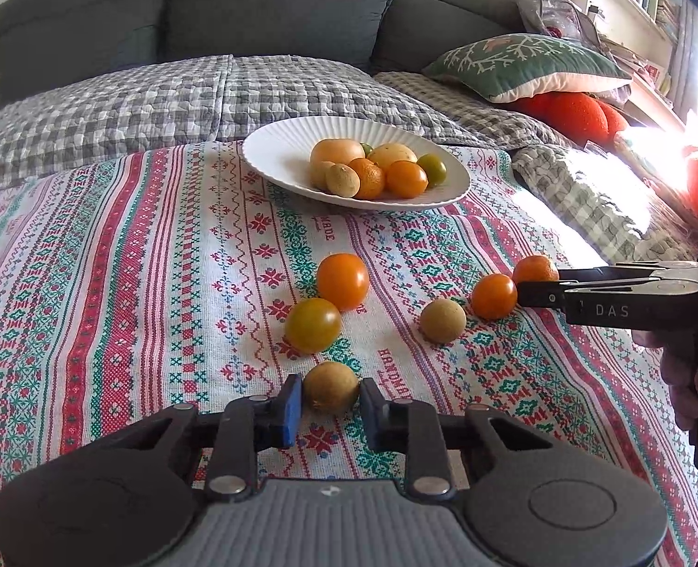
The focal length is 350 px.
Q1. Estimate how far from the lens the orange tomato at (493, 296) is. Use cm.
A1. 21.5 centimetres

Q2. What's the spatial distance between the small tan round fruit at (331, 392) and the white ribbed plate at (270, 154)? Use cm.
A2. 24.0 centimetres

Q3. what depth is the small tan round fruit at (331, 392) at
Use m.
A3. 0.141 metres

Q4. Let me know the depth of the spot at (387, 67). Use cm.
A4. 80.8 centimetres

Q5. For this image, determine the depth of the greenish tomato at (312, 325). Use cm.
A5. 17.4 centimetres

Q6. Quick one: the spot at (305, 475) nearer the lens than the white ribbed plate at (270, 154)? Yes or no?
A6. Yes

